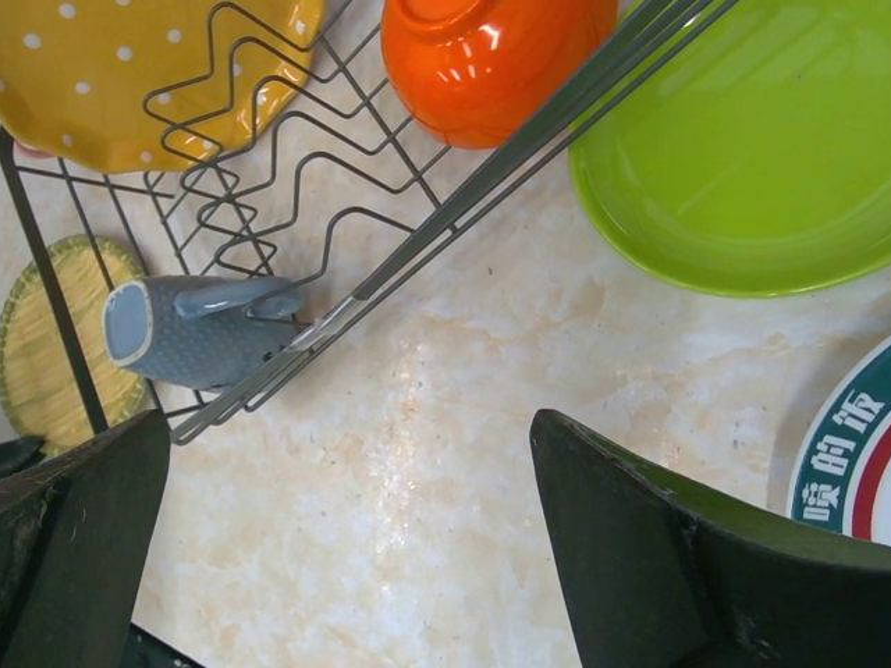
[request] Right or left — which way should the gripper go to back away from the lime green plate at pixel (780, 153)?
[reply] Left.
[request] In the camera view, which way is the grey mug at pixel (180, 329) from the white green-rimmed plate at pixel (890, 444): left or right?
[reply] Left.
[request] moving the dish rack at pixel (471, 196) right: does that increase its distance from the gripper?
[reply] Yes.
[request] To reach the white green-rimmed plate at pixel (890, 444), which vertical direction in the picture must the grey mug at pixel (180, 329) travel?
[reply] Down.
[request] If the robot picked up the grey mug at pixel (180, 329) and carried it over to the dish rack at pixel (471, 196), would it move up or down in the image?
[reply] Up.
